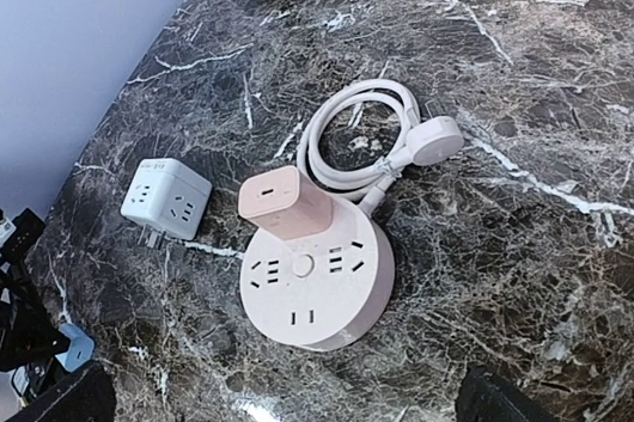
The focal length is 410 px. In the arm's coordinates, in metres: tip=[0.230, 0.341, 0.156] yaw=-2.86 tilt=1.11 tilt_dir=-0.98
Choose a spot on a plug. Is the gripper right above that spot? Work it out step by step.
Plug: pixel (168, 195)
Where the gripper would land: (428, 398)
Offset right in the image ≈ -0.180 m
Offset up in the image ≈ 0.169 m
Image right, in the arm's axes = (cos(yaw), sin(yaw)) = (cos(-2.86), sin(-2.86)) = (-0.961, -0.278)
Image up, in the arm's axes = (-sin(yaw), cos(yaw)) = (0.278, -0.961)
Move = offset right * image right + offset up * image up = -0.180 * (-0.961, -0.278) + 0.169 * (0.278, -0.961) = (0.220, -0.112) m
Goal = tip + move = (0.230, 0.341) + (0.220, -0.112) = (0.450, 0.229) m
Length of the move = sqrt(0.220^2 + (-0.112)^2) = 0.247 m
Lined up (within 0.02 m)? 0.247 >= 0.02, so no
